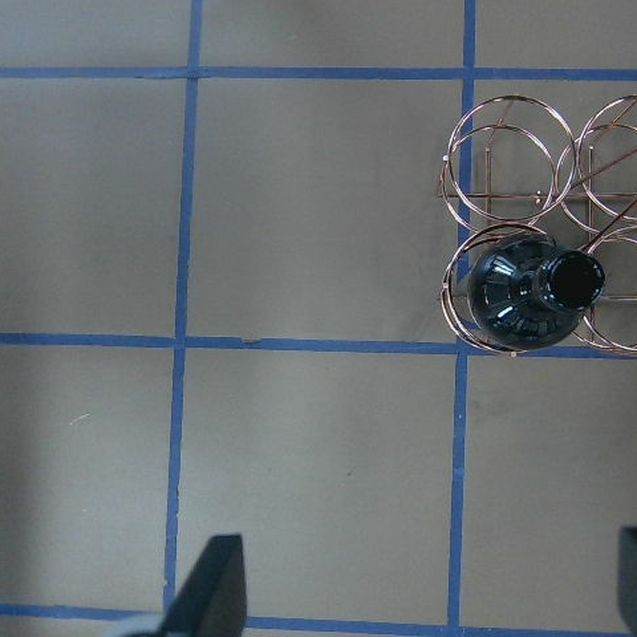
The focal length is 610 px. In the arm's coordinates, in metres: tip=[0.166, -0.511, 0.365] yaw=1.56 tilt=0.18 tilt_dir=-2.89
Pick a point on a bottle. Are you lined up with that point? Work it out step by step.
Bottle: at (532, 288)
Spot straight below the gripper: (418, 422)
Gap right in the picture: about 0.054 m
Gap up in the picture: about 0.084 m
Picture right, in the arm's axes = (cos(yaw), sin(yaw)) = (cos(1.56), sin(1.56)) = (0.011, 1.000)
Picture up, in the arm's axes = (-sin(yaw), cos(yaw)) = (-1.000, 0.011)
Move = gap right * picture right + gap up * picture up = 0.054 * (0.011, 1.000) + 0.084 * (-1.000, 0.011) = (-0.083, 0.055) m
New position = tip + move = (0.166, -0.511) + (-0.083, 0.055) = (0.083, -0.456) m
Distance to move = sqrt((-0.083)^2 + 0.055^2) = 0.100 m
Lined up (within 0.02 m)? 0.100 >= 0.02, so no
